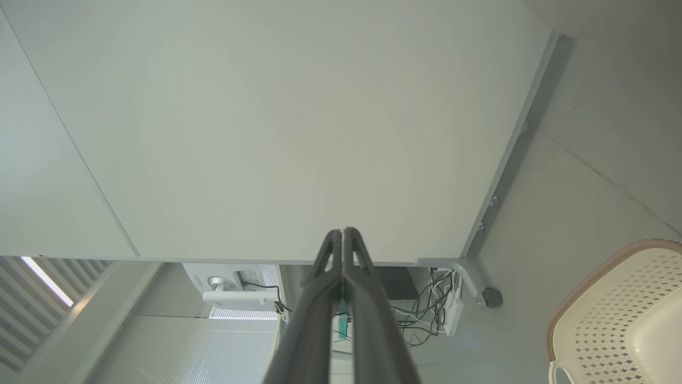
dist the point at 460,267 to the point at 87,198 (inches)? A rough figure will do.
About 46in.
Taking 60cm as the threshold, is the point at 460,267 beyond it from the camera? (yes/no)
Yes.
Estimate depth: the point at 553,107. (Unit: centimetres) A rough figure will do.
About 61cm.
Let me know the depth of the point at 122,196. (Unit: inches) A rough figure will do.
About 29in.
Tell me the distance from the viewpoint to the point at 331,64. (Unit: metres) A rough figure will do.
About 0.58m.
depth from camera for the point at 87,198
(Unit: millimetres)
About 746mm.
